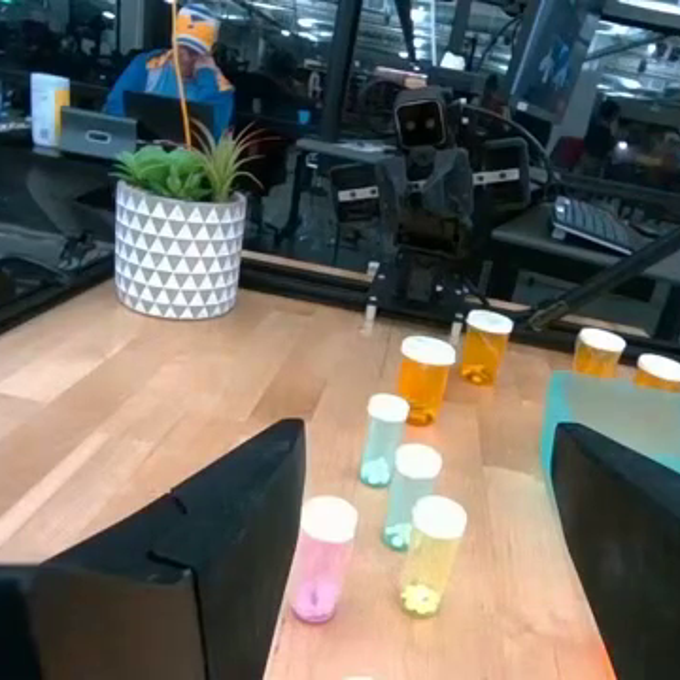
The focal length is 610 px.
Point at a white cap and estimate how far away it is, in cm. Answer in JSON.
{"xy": [327, 512], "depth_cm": 30.0}
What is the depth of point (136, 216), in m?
0.62
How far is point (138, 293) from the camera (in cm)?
64.7
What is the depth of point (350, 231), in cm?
63.1
